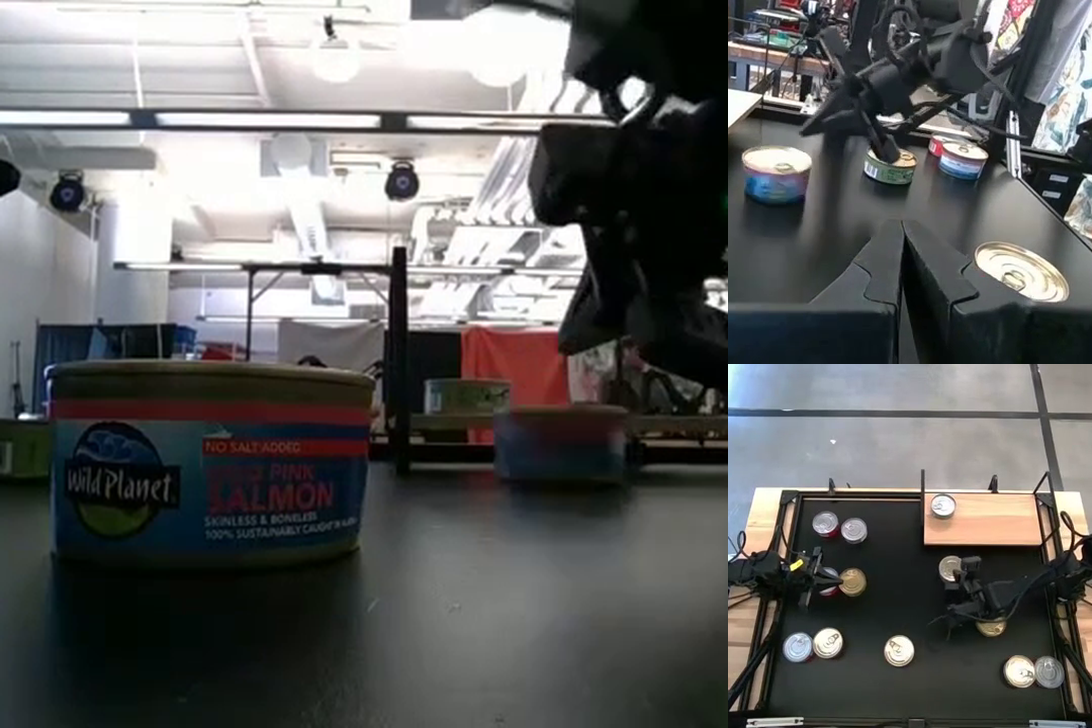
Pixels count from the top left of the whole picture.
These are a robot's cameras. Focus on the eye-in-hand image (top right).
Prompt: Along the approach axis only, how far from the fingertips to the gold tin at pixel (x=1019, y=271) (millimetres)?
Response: approx. 171 millimetres

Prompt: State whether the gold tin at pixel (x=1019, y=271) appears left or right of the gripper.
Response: right

